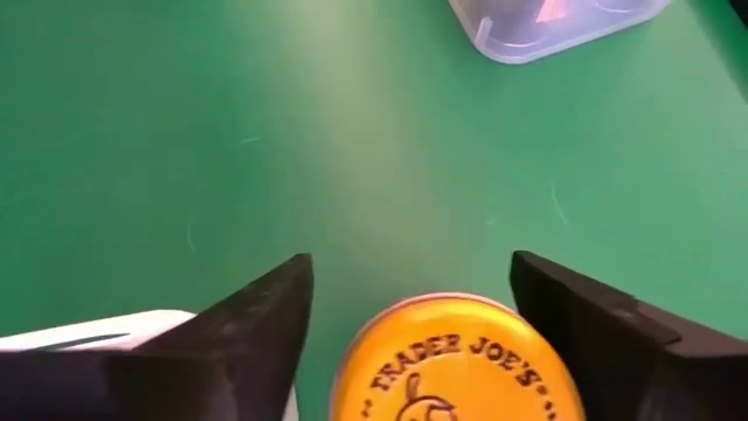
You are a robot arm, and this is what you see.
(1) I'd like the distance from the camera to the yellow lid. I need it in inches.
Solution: It's 2.8 inches away.
